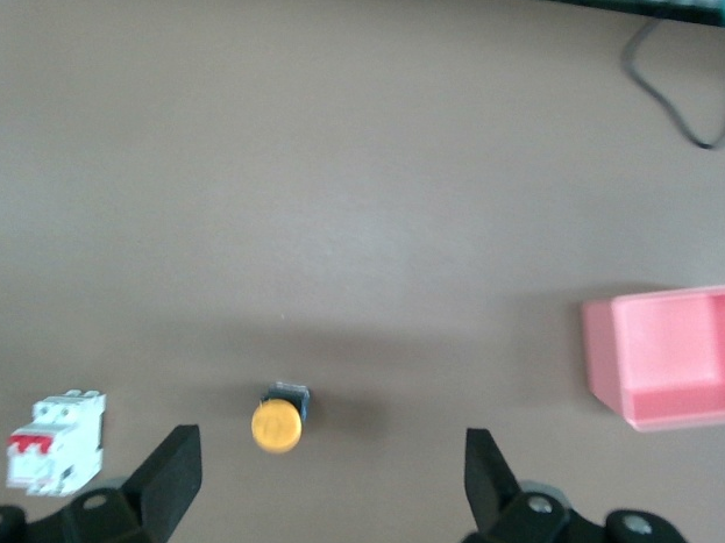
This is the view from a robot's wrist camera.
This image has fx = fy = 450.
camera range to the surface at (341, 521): 43.2 cm.
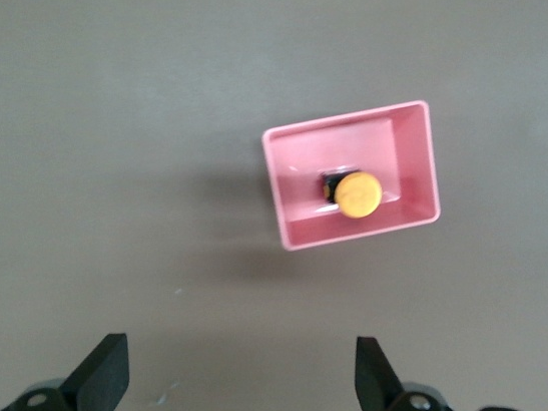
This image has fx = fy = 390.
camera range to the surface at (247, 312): 42.9 cm.
